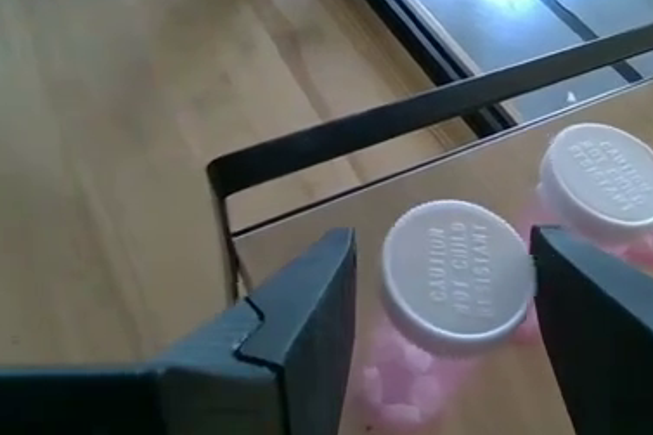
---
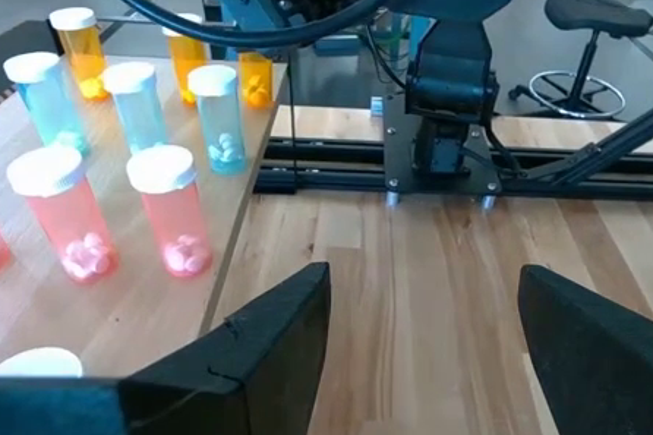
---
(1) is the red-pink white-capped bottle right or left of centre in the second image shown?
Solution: left
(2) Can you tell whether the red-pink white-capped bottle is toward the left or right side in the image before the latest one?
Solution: right
